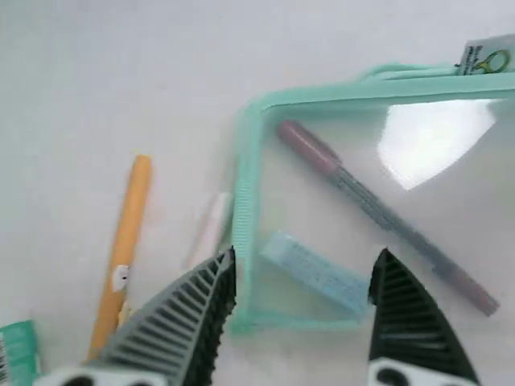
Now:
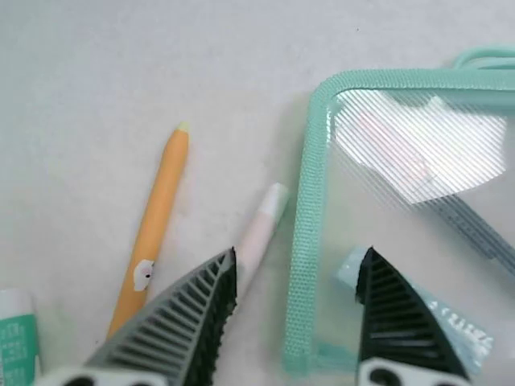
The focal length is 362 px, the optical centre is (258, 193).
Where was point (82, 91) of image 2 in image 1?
[56, 127]
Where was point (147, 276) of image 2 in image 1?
[124, 278]
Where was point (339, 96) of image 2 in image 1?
[266, 112]
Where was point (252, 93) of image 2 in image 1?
[200, 117]
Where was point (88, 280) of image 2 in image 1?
[74, 287]
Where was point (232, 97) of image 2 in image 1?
[184, 122]
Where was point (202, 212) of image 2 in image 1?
[165, 221]
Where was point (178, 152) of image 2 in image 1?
[140, 173]
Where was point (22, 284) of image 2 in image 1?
[19, 296]
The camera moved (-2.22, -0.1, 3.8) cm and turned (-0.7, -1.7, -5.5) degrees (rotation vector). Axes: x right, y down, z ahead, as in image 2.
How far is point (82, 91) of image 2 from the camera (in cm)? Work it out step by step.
In image 1: (56, 127)
Lens distortion: small
With the camera's turn undone = (56, 127) rotated by (0.7, 1.7, 5.5) degrees = (77, 105)
Shift in y = 105 - 91 = 14 px
Pixels from centre = 105 - 193 = -88 px
Depth = (focal length * move down - pixels from centre * move ahead) / shift = (362 * (-0.1) - (-88) * 3.8) / 14 = (-36.2 - (-334.4)) / 14 = 298.2 / 14 = 21.3 cm
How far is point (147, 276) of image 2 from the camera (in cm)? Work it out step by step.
In image 1: (124, 278)
Lens distortion: small
With the camera's turn undone = (124, 278) rotated by (0.7, 1.7, 5.5) degrees = (129, 260)
Shift in x = 129 - 147 = -18 px
Pixels from centre = 129 - 258 = -129 px
Depth = (focal length * move right - pixels from centre * move ahead) / shift = (362 * (-2.22) - (-129) * 3.8) / (-18) = (-803.64 - (-490.2)) / (-18) = -313.44 / (-18) = 17.4 cm
